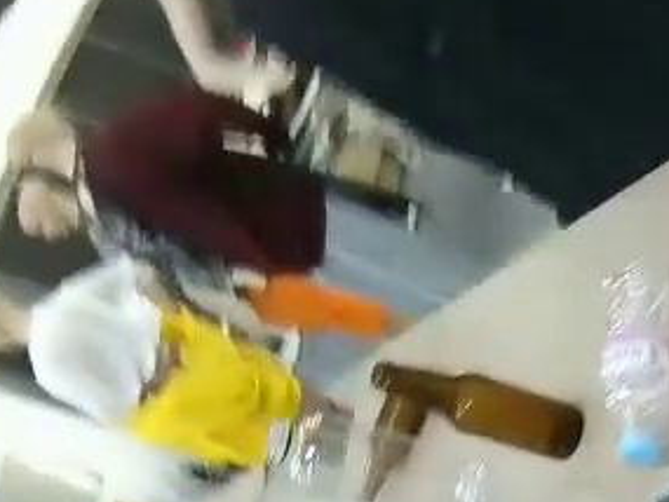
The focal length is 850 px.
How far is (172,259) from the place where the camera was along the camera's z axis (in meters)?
2.441

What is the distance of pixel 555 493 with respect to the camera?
2.320ft

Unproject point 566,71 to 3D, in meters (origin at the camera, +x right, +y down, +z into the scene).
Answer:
(0.215, -0.173, 0.773)

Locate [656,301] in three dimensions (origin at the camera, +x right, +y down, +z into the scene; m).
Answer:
(0.263, 0.038, 0.664)

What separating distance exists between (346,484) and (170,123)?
1307 mm

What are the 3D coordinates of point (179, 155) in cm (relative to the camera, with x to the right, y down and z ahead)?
(-41.2, -25.6, 223.7)

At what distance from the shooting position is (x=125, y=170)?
2247mm

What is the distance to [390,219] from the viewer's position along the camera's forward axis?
2.664m

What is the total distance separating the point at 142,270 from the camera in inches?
113.25

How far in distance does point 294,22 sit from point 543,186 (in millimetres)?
318

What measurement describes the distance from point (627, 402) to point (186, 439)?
2209mm

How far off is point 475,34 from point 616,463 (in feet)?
1.337

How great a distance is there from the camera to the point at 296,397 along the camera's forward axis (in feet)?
9.136

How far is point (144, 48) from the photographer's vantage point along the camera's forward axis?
5418mm

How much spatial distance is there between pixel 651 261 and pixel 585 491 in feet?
0.676

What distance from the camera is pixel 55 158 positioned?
2.536 metres

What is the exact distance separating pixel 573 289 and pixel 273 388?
6.717ft

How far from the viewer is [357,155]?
3954mm
